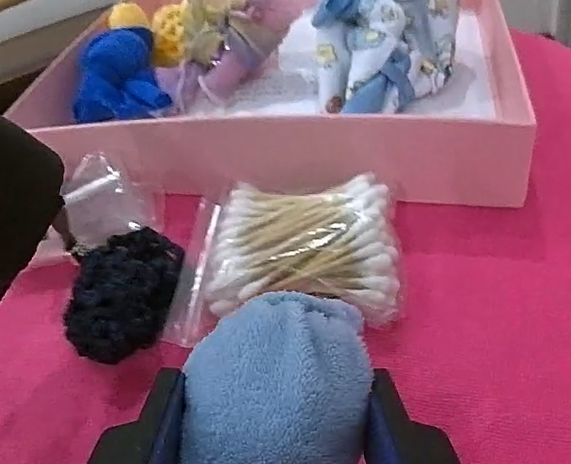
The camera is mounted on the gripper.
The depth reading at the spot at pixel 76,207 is 22.5 cm.
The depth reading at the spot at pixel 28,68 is 119.1 cm.
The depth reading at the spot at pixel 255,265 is 19.5 cm.
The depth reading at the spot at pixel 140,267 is 20.5 cm.
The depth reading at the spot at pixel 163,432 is 8.9 cm.
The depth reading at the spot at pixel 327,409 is 9.4 cm.
